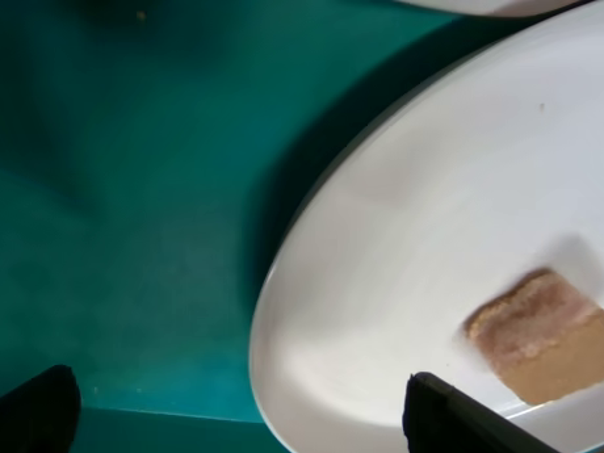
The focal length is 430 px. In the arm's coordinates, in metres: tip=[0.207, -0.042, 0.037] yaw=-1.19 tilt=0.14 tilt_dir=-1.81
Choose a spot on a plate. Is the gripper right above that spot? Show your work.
Plate: at (496, 185)
Going straight down, the gripper lands at: (223, 272)
Gap right in the image ~ 0.079 m
Gap up in the image ~ 0.028 m
Image right, in the arm's axes = (cos(yaw), sin(yaw)) = (cos(-1.19), sin(-1.19)) = (0.372, -0.928)
Image up, in the arm's axes = (-sin(yaw), cos(yaw)) = (0.928, 0.372)
Move = gap right * image right + gap up * image up = 0.079 * (0.372, -0.928) + 0.028 * (0.928, 0.372) = (0.055, -0.063) m
New position = tip + move = (0.207, -0.042) + (0.055, -0.063) = (0.262, -0.105) m
Length of the move = sqrt(0.055**2 + (-0.063)**2) = 0.084 m
Lined up (within 0.02 m)? 0.084 >= 0.02, so no
